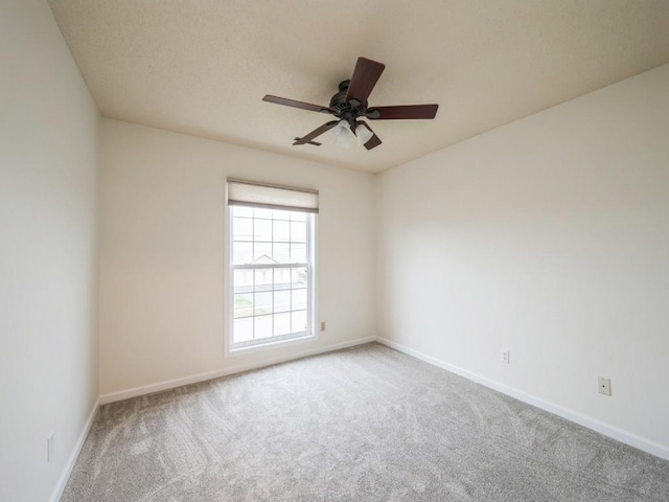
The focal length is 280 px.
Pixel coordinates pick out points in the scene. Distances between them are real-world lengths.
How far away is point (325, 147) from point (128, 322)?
261cm

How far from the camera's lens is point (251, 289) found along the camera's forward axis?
3.30 meters

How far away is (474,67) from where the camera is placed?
1.85 metres

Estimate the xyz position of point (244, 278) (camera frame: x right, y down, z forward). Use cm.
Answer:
(-103, 32, 325)

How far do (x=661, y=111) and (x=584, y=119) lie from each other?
40 cm

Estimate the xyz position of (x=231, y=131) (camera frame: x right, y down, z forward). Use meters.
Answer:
(-1.01, -1.17, 2.78)

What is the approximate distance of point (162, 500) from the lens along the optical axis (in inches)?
59.3

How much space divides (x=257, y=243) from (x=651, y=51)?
3453 millimetres

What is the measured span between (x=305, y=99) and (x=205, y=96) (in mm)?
767

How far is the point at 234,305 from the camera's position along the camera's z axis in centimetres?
319

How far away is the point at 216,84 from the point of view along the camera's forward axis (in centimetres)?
202

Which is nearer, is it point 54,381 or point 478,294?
point 54,381

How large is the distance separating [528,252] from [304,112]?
2286 mm

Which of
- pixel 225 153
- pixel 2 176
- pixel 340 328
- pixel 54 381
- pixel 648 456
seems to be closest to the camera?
pixel 2 176

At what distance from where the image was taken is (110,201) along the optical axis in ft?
8.26

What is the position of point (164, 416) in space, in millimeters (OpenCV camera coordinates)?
(-1358, 1324, 2271)

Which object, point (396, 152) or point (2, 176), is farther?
point (396, 152)

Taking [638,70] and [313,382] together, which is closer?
[638,70]

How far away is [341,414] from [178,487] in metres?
1.18

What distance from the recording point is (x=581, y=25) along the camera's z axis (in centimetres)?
152

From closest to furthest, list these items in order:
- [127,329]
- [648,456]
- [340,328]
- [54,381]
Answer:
[54,381] → [648,456] → [127,329] → [340,328]

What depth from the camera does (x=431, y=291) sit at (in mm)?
3389

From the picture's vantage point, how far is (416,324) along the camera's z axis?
3.56 m
